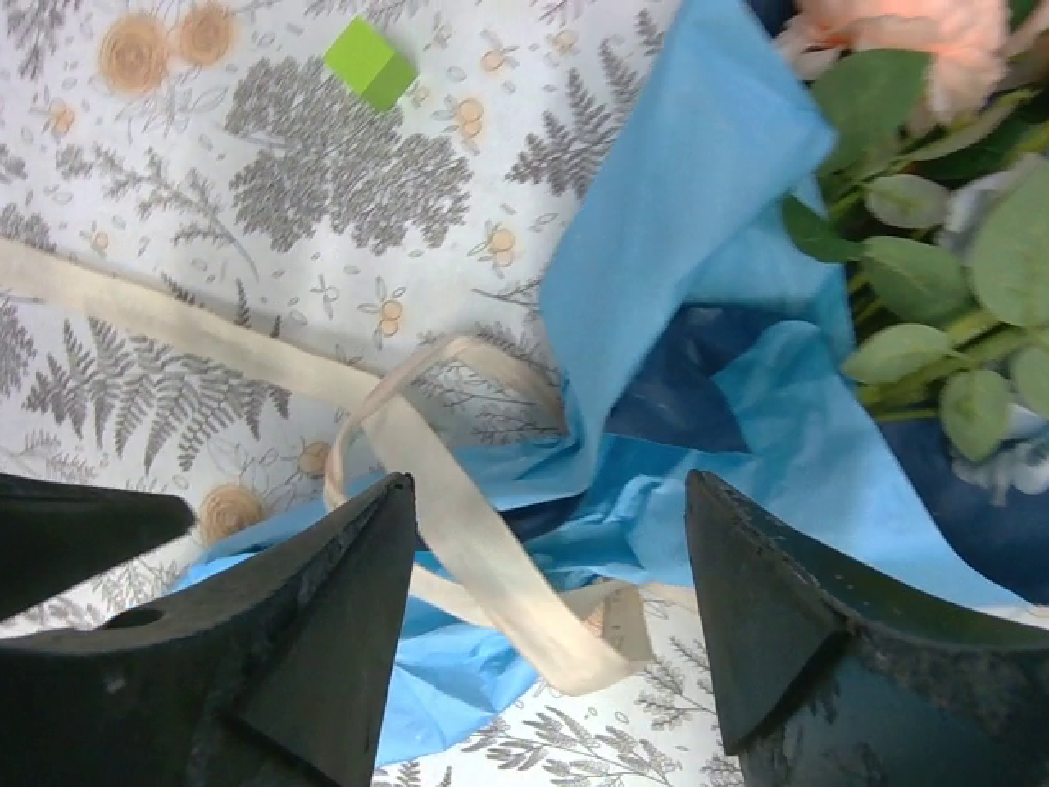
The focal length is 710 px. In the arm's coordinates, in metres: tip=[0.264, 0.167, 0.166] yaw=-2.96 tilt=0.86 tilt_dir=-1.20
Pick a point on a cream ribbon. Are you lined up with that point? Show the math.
Cream ribbon: at (500, 594)
Going straight down, the gripper lands at: (601, 451)
Offset right in the picture ≈ -0.034 m
Offset up in the picture ≈ -0.049 m
Picture right, in the arm's axes = (cos(yaw), sin(yaw)) = (cos(-2.96), sin(-2.96)) = (-0.984, -0.181)
Picture up, in the arm's axes = (-sin(yaw), cos(yaw)) = (0.181, -0.984)
Move = offset right * picture right + offset up * picture up = -0.034 * (-0.984, -0.181) + (-0.049) * (0.181, -0.984) = (0.025, 0.054) m
Target = tip + move = (0.264, 0.167) + (0.025, 0.054) = (0.289, 0.221) m
Distance to move = sqrt(0.025^2 + 0.054^2) = 0.060 m
Lined up (within 0.02 m)? 0.060 >= 0.02, so no
